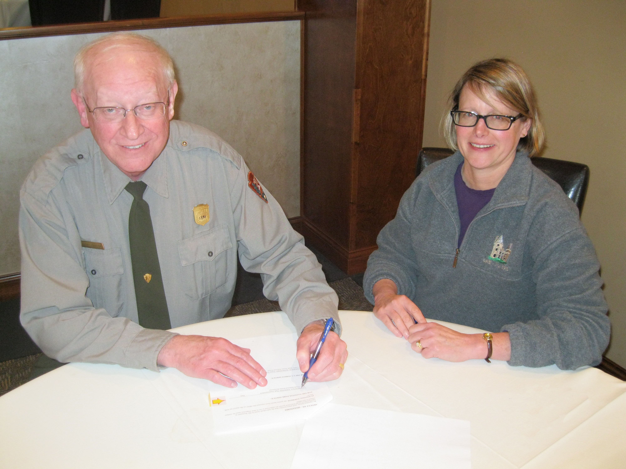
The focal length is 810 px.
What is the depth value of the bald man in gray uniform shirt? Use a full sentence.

The distance between the lens and the bald man in gray uniform shirt is 5 ft.

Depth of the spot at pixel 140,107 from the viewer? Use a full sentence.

The depth of the spot at pixel 140,107 is 5 ft.

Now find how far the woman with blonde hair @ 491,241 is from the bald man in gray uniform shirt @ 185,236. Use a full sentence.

Measured point to point, the bald man in gray uniform shirt @ 185,236 and the woman with blonde hair @ 491,241 are 2 ft apart.

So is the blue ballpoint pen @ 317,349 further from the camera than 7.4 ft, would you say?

no

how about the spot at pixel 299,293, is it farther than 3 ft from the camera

yes

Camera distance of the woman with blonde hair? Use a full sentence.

From the lens, the woman with blonde hair is about 5 ft away.

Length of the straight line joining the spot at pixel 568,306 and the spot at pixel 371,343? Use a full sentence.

The spot at pixel 371,343 lies at a distance from the spot at pixel 568,306 of about 1 ft.

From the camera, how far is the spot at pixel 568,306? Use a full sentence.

The photo places the spot at pixel 568,306 at a depth of 4 ft.

